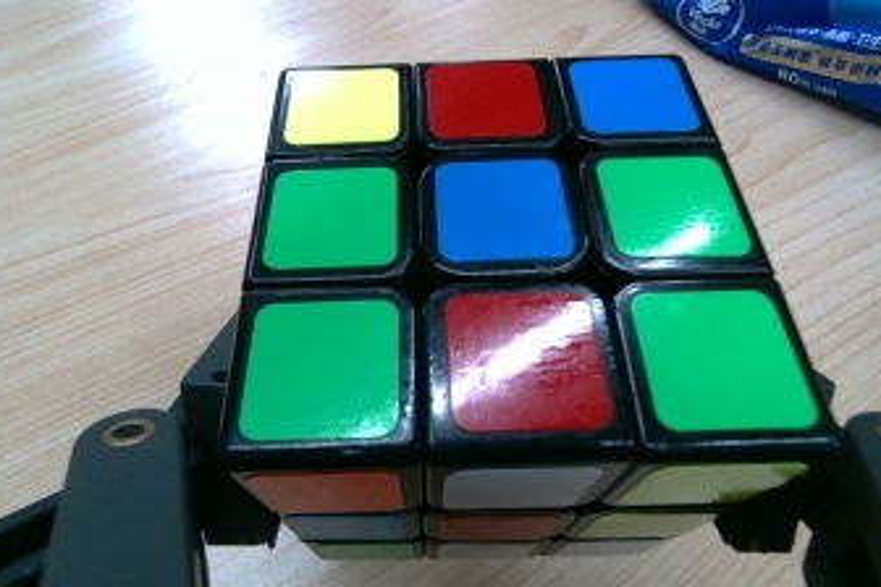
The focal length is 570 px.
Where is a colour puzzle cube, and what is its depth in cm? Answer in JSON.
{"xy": [523, 386], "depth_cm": 6.1}
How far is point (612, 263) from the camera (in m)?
0.069
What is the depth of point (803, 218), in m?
0.193
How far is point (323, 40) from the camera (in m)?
0.256
